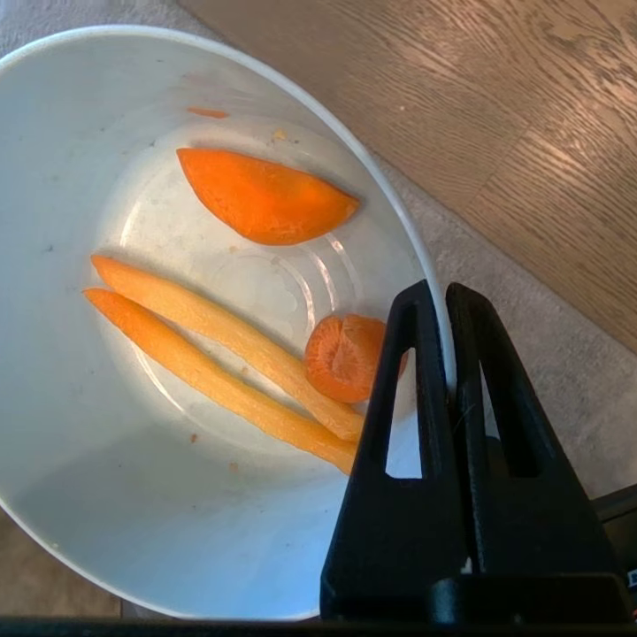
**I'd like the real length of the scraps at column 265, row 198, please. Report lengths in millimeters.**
40 millimeters.

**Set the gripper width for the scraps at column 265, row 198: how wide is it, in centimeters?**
2.0 centimeters.

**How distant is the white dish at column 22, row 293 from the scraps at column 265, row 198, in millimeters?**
67 millimeters.

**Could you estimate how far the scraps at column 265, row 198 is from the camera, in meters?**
0.138 meters.

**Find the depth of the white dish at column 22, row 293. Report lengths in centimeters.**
14.3 centimeters.

